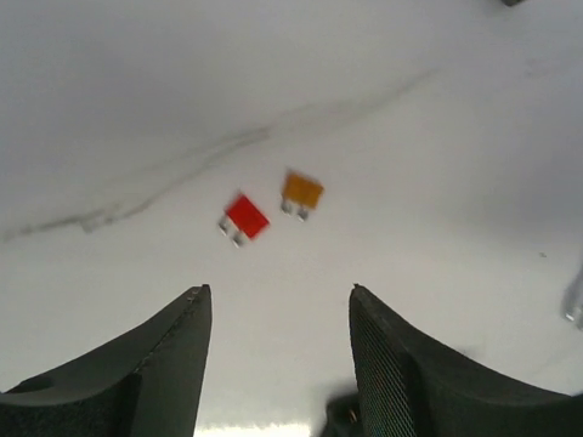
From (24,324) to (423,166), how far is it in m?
0.21

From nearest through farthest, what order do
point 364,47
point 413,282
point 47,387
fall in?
1. point 47,387
2. point 364,47
3. point 413,282

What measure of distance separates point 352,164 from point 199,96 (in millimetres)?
83

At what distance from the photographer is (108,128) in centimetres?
19.6

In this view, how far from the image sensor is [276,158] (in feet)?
0.74

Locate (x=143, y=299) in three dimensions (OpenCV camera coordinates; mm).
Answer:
(-65, 36, 206)

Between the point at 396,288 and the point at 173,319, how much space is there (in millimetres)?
175

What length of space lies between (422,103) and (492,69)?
5.4 cm

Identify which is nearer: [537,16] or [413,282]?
[413,282]

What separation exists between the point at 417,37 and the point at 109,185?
0.17 metres

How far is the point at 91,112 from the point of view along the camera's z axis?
193 millimetres

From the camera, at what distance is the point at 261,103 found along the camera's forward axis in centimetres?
22.2

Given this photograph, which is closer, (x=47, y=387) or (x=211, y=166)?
(x=47, y=387)

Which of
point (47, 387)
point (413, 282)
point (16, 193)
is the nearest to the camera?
point (47, 387)

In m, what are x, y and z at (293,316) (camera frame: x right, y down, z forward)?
(0.001, 0.049, 0.236)

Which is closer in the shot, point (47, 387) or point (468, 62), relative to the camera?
point (47, 387)

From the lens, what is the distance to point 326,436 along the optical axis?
244 mm

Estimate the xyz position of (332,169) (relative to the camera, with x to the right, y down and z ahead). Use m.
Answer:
(0.020, -0.024, 0.240)

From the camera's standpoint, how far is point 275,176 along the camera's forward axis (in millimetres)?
227

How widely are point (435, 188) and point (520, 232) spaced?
7.3 cm

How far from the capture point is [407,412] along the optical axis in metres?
0.08

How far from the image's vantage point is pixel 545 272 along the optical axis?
1.012 feet

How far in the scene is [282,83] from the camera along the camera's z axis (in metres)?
0.23
